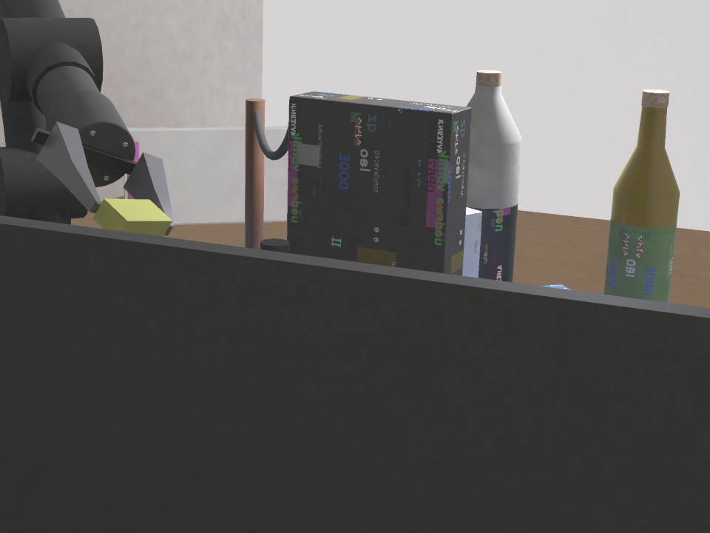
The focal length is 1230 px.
> How distant is the spot at pixel [322, 386] from the bottle located at [644, 212]? No need to be exact.
Estimated: 709 millimeters.
> In three-dimensional space, how far apart are the spot at pixel [259, 348] and the block located at [132, 217]? No need to be exact.
Straight line: 254 millimeters.
> How far back from the lens is the block located at [132, 217]? No need to be exact.
The depth is 1022 millimeters.
